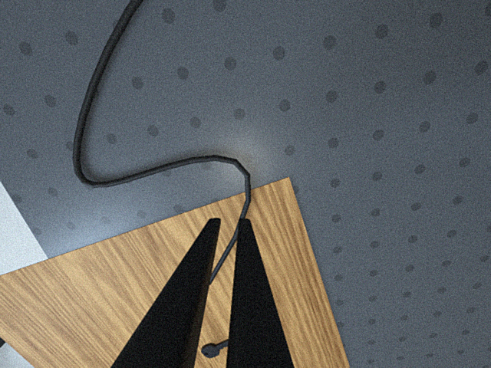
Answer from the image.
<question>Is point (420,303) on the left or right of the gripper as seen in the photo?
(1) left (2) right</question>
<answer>2</answer>
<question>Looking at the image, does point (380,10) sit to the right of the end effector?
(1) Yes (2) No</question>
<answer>1</answer>
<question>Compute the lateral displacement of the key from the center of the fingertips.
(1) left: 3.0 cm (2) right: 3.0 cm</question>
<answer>1</answer>
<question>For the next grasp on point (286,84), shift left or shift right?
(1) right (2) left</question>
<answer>1</answer>
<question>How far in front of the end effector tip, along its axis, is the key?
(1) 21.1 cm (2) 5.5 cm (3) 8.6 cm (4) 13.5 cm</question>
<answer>2</answer>
